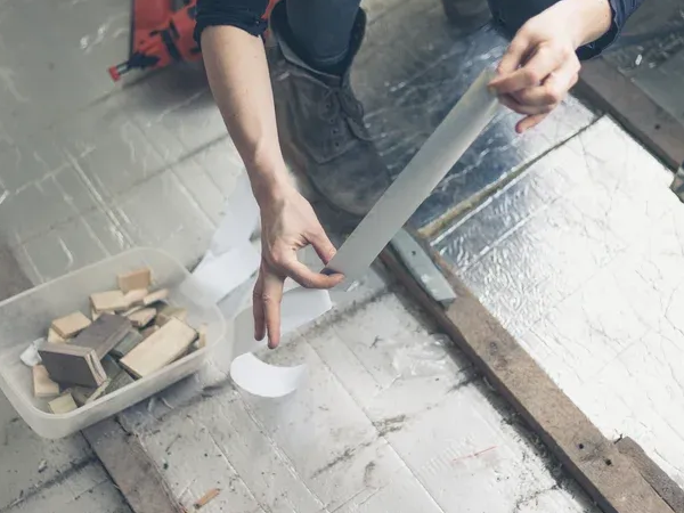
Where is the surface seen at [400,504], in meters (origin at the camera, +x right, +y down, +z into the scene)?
(0.10, 0.41, 1.71)

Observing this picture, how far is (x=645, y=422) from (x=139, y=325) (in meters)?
0.91

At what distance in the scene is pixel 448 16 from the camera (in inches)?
87.7

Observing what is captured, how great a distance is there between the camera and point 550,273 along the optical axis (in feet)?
6.31

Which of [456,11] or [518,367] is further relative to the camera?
[456,11]

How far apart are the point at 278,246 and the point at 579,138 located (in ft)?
2.77

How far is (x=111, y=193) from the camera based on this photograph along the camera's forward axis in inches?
81.3

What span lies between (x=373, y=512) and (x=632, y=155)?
884mm

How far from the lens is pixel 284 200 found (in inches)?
58.2

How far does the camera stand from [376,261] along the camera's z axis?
6.35 feet

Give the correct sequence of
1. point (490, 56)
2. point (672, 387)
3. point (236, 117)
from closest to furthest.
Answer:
point (236, 117), point (672, 387), point (490, 56)

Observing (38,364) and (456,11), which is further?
(456,11)

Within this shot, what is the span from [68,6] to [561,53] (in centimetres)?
138

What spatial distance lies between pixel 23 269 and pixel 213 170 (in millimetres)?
415

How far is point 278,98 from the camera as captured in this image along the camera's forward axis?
2080 millimetres

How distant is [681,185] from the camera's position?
1.96 metres

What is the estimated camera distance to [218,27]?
1506mm

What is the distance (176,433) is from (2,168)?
2.31 ft

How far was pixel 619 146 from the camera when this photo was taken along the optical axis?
204cm

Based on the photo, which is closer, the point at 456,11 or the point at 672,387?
the point at 672,387

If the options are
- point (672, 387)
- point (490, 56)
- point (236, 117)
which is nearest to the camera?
point (236, 117)

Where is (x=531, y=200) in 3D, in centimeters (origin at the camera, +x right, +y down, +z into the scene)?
(38, -11, 200)

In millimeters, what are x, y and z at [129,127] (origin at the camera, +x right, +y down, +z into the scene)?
(-446, -272, 2144)
